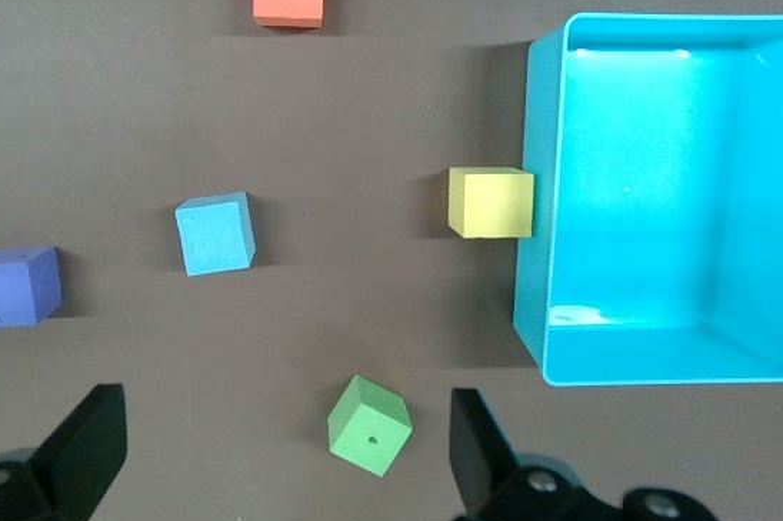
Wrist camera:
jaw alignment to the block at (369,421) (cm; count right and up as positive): +5.2, -19.5
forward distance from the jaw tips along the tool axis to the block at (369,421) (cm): 34.4
